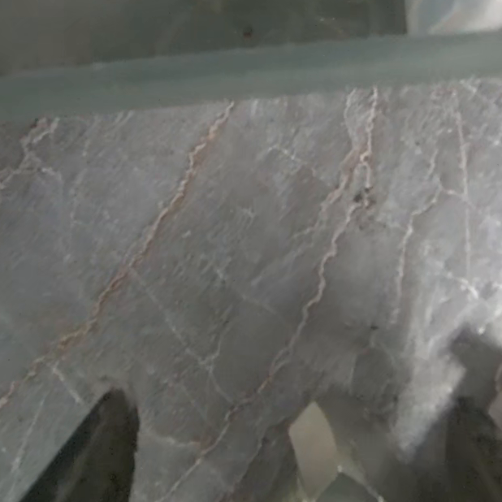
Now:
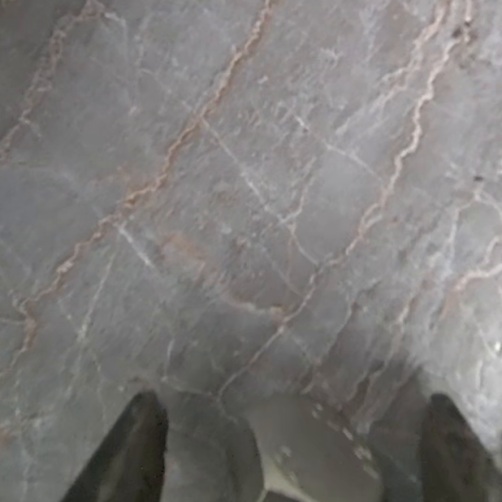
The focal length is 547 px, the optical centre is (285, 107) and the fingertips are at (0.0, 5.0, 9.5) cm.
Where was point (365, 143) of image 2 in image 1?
[275, 293]
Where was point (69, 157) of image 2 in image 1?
[6, 301]
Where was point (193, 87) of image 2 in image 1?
[123, 238]
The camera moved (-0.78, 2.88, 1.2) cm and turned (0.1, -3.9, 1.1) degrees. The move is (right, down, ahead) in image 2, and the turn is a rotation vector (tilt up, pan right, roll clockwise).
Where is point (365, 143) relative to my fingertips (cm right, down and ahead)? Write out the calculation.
Same point in image 1: (275, 293)
Lens distortion: small
Without the rotation = (275, 293) rotated by (-0.1, 3.9, -1.1) degrees = (316, 294)
Shift in y = 294 - 143 = 151 px
Pixels from centre = 294 - 107 = 187 px
Depth = (focal length * move down - pixels from centre * move ahead) / shift = (547 * 2.88 - 187 * 1.2) / 151 = (1575.36 - 224.4) / 151 = 1350.96 / 151 = 8.9 cm
Right of the camera = (x - centre x) * depth / focal length = (365 - 285) * 8.9 / 547 = 1.3 cm
Down from the camera = (y - centre y) * depth / focal length = (143 - 107) * 8.9 / 547 = 0.6 cm
From the fingertips = (right, down, depth) - fingertips = (1.3, 0.6, 8.9) - (0.0, 5.0, 9.5) = (1.3, -4.4, -0.6) cm
Between the fingers? no
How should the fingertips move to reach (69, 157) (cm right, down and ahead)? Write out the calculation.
Same point in image 1: (6, 301)
Lens distortion: small
Without the rotation = (6, 301) rotated by (-0.1, 3.9, -1.1) degrees = (55, 301)
Shift in y = 301 - 157 = 144 px
Pixels from centre = 301 - 107 = 194 px
Depth = (focal length * move down - pixels from centre * move ahead) / shift = (547 * 2.88 - 194 * 1.2) / 144 = (1575.36 - 232.8) / 144 = 1342.56 / 144 = 9.3 cm
Right of the camera = (x - centre x) * depth / focal length = (69 - 285) * 9.3 / 547 = -3.7 cm
Down from the camera = (y - centre y) * depth / focal length = (157 - 107) * 9.3 / 547 = 0.9 cm
From the fingertips = (right, down, depth) - fingertips = (-3.7, 0.9, 9.3) - (0.0, 5.0, 9.5) = (-3.7, -4.1, -0.2) cm
Between the fingers? no
